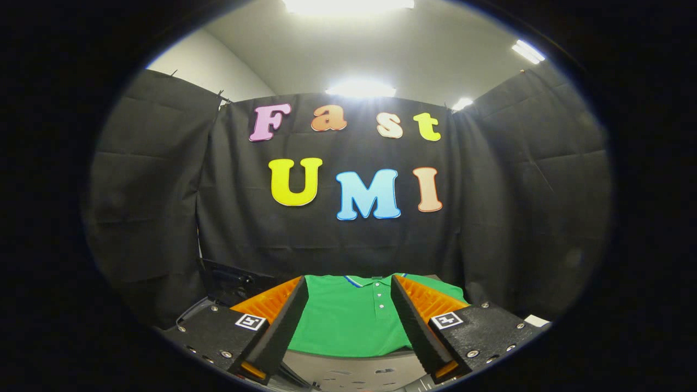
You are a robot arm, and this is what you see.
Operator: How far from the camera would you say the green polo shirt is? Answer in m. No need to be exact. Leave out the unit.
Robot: 0.25
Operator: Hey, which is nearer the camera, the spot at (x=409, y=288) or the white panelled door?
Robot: Not found
